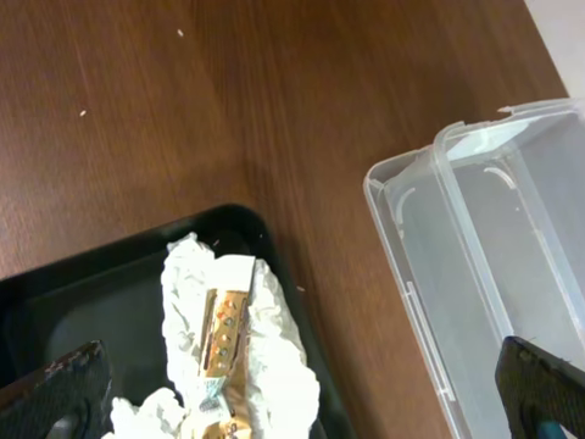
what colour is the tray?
the tray is black.
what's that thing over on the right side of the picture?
it's an open clear plastic container.
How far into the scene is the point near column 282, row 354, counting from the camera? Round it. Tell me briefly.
28 centimetres, roughly.
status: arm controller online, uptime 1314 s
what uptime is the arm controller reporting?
it's reporting an uptime of 1314 s.
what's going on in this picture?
a gripper is over a dark brown wooden surface with an open clear plastic container and a black tray holding crumpled white material and a gold-coloured item.
